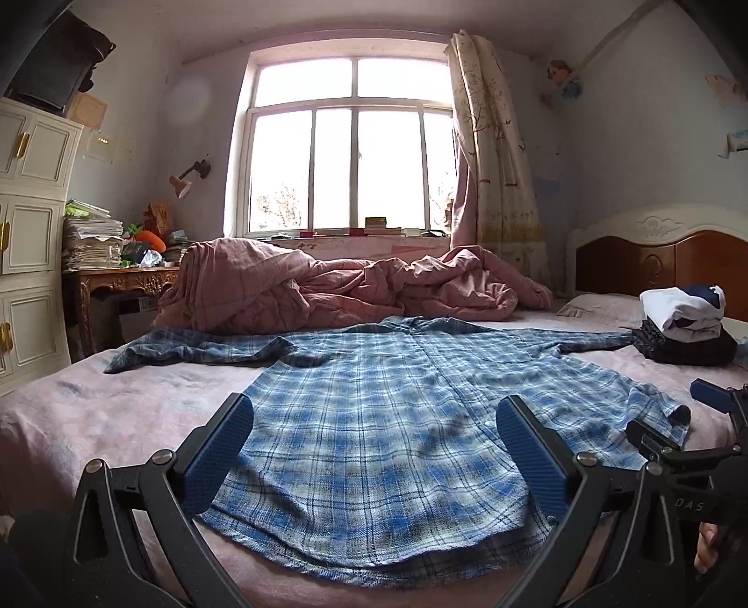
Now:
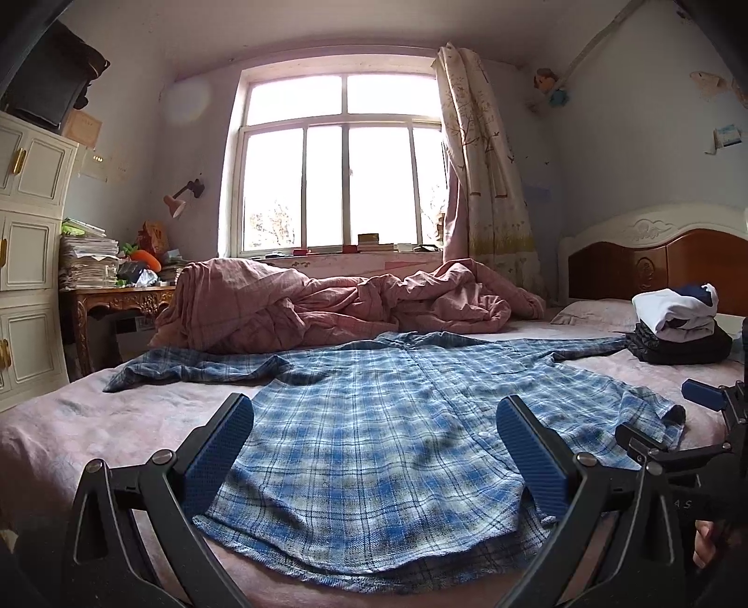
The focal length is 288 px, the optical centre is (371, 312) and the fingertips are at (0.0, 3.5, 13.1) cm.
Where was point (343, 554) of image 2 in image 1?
[345, 545]
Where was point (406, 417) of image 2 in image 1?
[412, 404]
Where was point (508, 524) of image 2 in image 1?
[516, 519]
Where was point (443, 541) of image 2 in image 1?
[449, 535]
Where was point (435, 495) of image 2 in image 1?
[441, 486]
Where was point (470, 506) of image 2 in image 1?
[476, 498]
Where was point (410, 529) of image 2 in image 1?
[415, 521]
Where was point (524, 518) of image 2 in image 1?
[530, 514]
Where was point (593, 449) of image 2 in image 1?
[599, 445]
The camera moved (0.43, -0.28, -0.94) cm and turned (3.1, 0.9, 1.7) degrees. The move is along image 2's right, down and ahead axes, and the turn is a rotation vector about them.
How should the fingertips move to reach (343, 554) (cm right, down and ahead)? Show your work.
Match in image 1: (345, 545)
Lens distortion: too large to triangulate
Depth ≈ 14.2 cm
Right of the camera ≈ -1.9 cm
Down from the camera ≈ 16.3 cm
From the fingertips = (right, down, depth) - fingertips = (-1.9, 16.3, 14.2) - (0.0, 3.5, 13.1) = (-1.9, 12.8, 1.1) cm
Between the fingers? no
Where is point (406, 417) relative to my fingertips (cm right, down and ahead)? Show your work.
Match in image 1: (412, 404)
Lens distortion: small
Corrected for the turn = (412, 404) rotated by (-3.1, -0.9, -1.7) degrees = (411, 420)
Parallax in x = 411 - 406 = 5 px, too small to triangulate
Depth ≈ 35.2 cm
Right of the camera ≈ 4.6 cm
Down from the camera ≈ 13.7 cm
From the fingertips = (right, down, depth) - fingertips = (4.6, 13.7, 35.2) - (0.0, 3.5, 13.1) = (4.6, 10.2, 22.1) cm
Between the fingers? no
